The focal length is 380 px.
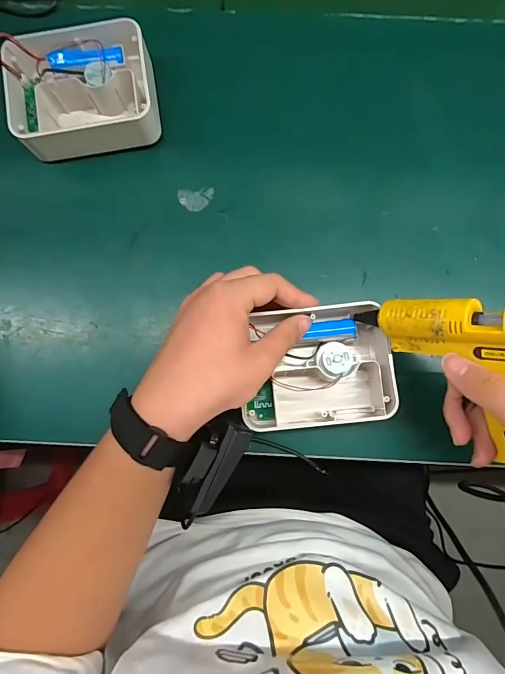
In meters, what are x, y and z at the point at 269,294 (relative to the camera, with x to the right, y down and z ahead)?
(0.013, -0.032, 0.296)

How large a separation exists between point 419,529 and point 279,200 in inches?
17.80

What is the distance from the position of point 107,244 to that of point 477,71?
40.6 centimetres

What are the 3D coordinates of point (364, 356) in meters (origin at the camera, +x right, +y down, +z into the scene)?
(0.102, 0.018, 0.349)

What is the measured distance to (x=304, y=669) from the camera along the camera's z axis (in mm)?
251

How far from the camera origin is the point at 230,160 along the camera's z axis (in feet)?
1.26

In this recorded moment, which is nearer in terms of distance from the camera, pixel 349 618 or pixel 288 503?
pixel 349 618

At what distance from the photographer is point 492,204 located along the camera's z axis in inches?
14.64

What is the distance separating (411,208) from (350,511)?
0.42 meters

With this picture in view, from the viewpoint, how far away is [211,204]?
378mm

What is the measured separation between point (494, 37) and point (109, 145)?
1.304 feet

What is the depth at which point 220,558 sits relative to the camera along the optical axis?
0.39 m

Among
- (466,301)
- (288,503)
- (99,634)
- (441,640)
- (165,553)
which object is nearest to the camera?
(466,301)

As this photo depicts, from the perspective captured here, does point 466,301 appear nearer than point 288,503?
Yes

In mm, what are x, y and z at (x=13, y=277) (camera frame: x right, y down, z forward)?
(-235, -58, 382)

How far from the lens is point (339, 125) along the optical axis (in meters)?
0.38

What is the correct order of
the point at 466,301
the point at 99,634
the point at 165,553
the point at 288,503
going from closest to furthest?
the point at 466,301 < the point at 99,634 < the point at 165,553 < the point at 288,503

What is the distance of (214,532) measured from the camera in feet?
1.40

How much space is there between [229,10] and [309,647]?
1.987ft

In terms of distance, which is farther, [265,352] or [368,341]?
[368,341]

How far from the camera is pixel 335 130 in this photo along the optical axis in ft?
1.25

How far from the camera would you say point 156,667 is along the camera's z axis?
0.885ft

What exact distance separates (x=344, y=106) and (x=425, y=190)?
113 mm
